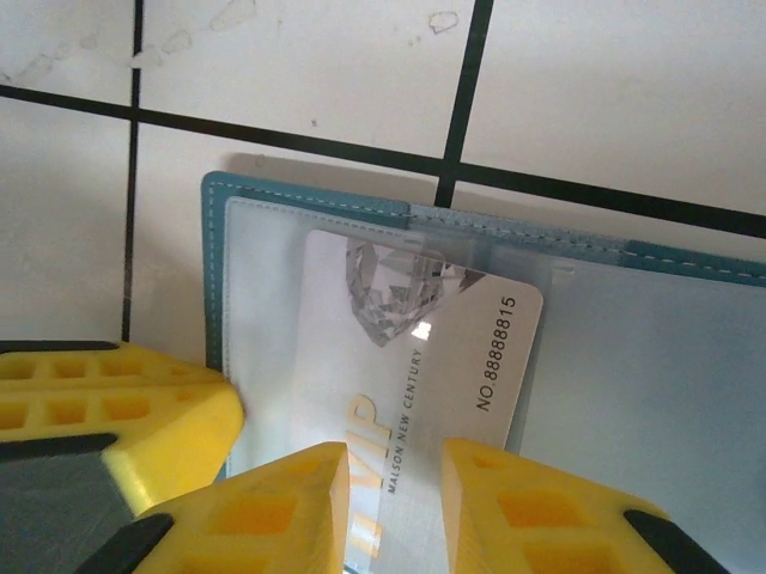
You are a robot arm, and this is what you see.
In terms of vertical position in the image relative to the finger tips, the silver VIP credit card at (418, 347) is further up.
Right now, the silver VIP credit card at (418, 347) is 1 inch from the gripper tips.
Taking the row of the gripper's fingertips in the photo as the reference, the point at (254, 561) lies below it.
